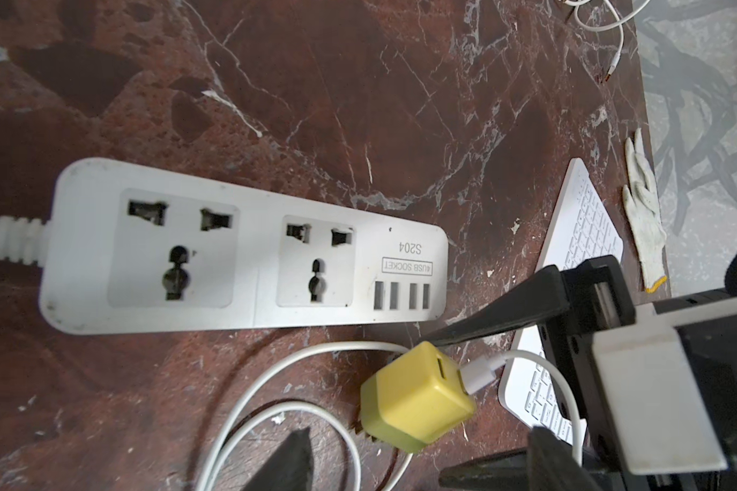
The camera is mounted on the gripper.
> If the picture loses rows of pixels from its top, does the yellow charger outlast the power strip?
yes
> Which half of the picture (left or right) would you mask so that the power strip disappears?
left
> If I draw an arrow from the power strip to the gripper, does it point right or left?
right
